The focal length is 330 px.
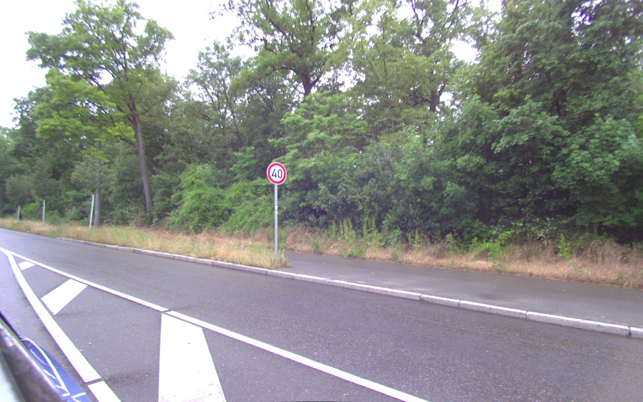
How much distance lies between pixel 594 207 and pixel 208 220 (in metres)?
18.3

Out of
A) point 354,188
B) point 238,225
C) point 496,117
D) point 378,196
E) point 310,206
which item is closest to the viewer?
point 496,117

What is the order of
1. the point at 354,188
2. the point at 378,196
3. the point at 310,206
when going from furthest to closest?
the point at 310,206 → the point at 354,188 → the point at 378,196

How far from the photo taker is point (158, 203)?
2504cm

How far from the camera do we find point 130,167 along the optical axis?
103 feet

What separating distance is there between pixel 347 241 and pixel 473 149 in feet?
18.5

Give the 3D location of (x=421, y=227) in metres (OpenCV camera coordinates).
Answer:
(3.85, 0.98, 12.27)

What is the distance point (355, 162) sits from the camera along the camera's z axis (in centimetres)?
1493

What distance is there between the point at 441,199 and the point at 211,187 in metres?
15.2

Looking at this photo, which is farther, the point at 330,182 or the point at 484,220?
the point at 330,182

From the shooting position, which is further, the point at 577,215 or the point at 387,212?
the point at 387,212

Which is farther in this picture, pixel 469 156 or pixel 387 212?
pixel 387 212

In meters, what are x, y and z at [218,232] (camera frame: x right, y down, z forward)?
(-5.67, 1.86, 19.34)

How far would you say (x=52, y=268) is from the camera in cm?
879

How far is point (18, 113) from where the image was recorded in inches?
1646

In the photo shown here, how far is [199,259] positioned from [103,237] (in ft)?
25.6

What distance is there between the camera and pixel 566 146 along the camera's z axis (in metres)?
9.28

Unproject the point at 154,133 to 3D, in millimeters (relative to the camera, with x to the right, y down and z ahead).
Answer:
(-18873, -7554, 38883)

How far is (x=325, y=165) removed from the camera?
1459 centimetres

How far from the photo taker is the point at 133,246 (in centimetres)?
1348

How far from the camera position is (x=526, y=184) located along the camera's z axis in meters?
10.7

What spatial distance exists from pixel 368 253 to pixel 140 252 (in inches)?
338

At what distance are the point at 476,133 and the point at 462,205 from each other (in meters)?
2.41
